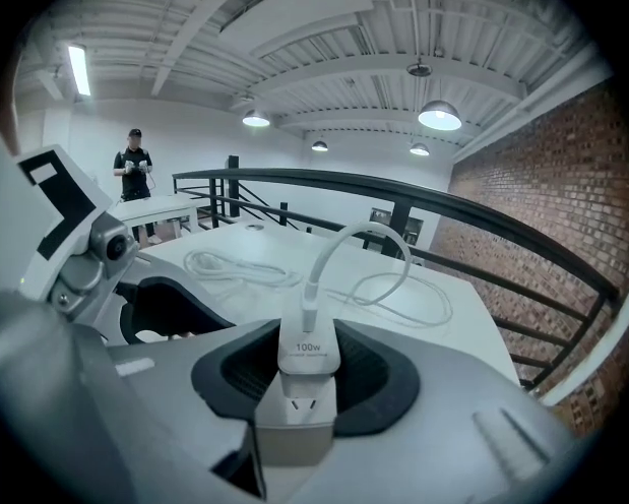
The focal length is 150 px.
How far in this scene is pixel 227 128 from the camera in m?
2.843

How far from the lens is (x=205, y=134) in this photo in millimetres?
2524

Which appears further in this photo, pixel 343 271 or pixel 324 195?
pixel 324 195

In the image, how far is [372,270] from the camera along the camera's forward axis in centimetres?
34.7

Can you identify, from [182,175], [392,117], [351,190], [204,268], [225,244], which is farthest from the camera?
[392,117]

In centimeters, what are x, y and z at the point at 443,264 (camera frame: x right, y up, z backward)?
(50.7, -5.4, -50.5)

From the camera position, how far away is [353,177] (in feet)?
1.826

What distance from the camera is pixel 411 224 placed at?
455.8cm

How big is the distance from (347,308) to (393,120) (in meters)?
4.304

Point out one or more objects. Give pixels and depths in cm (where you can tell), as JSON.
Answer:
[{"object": "white cable", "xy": [326, 253]}, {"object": "white charger", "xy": [310, 353], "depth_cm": 7.5}, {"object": "free socket", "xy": [300, 404]}]

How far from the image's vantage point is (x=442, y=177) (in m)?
3.606

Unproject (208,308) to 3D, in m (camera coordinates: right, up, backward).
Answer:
(-0.089, -0.049, -0.111)

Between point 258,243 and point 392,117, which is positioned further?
point 392,117

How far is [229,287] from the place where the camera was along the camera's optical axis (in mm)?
227

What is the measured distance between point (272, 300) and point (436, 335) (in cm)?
25.5

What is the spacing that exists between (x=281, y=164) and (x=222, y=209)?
2.946 meters

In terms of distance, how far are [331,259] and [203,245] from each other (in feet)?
1.103

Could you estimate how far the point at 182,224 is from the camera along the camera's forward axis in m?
1.892
